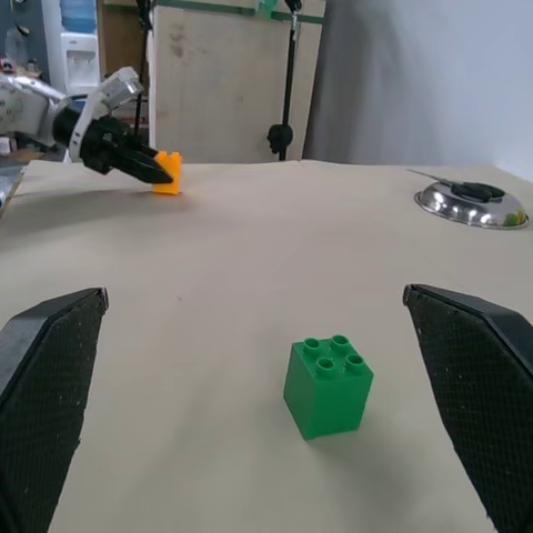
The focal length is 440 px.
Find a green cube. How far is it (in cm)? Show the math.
Location: (329, 378)
Endpoints: (323, 340), (334, 432)
Size in pixels = √((334 - 323)² + (432 - 340)²) = 93 px
Physical size ≈ 4.6 cm
Depth = focal length × physical size / size in pixels = 440 × 4.6 / 93 = 21.8 cm
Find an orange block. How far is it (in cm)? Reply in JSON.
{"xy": [171, 161], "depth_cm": 50.3}
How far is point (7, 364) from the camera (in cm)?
6.6
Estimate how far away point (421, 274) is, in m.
0.395
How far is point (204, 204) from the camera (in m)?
0.503
